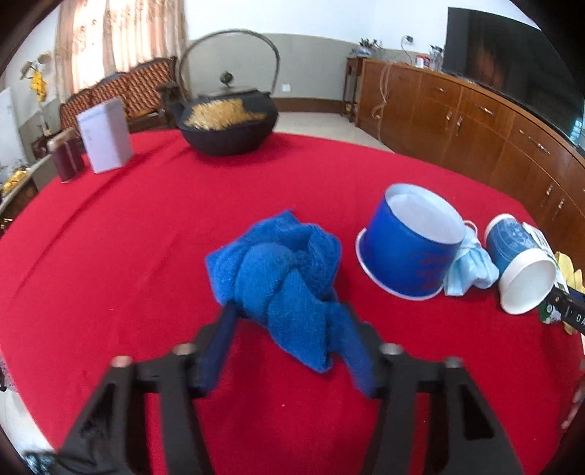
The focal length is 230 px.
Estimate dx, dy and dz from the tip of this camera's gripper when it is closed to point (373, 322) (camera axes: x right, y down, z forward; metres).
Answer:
(0.057, 0.012, 0.001)

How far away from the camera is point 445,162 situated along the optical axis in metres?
1.060

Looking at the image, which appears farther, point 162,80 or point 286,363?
point 162,80

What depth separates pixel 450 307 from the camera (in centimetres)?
13.5

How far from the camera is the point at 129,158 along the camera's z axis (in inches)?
12.25

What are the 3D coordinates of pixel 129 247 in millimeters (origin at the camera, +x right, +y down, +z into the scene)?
(-142, -2, 168)

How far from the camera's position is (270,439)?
0.271 feet

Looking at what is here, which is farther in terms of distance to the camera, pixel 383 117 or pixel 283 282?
pixel 383 117

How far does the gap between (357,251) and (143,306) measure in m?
0.168

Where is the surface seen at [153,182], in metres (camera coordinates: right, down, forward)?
(-0.174, -0.090, 0.247)

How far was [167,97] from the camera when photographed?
1352 mm

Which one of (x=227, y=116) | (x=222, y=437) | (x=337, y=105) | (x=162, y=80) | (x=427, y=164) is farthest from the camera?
(x=337, y=105)

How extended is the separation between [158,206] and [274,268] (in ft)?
0.591

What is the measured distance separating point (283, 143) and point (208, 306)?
11.40 inches

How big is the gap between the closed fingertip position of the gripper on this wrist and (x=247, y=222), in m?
0.092

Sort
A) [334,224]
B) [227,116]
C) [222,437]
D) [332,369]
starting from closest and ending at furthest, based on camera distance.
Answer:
[222,437] < [332,369] < [334,224] < [227,116]

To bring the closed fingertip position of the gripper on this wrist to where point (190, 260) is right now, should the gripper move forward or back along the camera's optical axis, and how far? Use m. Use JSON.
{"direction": "forward", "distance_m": 0.031}

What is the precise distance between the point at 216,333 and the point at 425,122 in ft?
5.480

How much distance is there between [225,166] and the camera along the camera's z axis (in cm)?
26.9

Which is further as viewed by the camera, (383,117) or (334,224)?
(383,117)

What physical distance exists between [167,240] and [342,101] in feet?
8.900

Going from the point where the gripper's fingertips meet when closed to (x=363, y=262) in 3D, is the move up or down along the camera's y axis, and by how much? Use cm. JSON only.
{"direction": "up", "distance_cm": 2.5}

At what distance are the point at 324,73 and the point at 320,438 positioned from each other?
275.7 cm

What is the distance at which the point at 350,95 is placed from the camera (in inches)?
75.98

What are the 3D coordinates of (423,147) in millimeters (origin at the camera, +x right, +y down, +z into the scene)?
(948, -708, 1203)

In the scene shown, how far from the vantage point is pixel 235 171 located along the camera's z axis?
25.9cm

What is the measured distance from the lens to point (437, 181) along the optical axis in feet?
0.919
